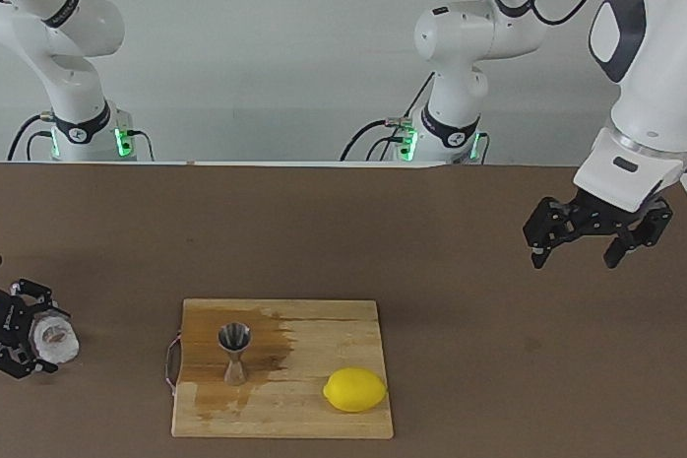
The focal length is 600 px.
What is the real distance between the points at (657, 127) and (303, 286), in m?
0.61
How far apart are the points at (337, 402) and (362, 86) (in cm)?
124.2
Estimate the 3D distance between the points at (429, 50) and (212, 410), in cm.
77.5
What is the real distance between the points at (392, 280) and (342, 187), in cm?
24.0
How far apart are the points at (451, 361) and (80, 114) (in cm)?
88.0
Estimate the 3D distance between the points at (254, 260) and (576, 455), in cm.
59.7
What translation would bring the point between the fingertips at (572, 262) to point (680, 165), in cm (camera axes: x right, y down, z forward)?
0.7, -8.8, -18.3
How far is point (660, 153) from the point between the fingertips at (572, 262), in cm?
21.6
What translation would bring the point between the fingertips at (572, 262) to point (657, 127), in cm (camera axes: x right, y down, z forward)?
-2.8, -12.0, -20.3
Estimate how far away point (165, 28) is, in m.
1.69
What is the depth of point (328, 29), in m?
1.69
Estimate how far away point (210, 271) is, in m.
1.09
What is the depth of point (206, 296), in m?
1.03
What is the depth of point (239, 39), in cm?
172.0
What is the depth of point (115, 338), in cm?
100.2
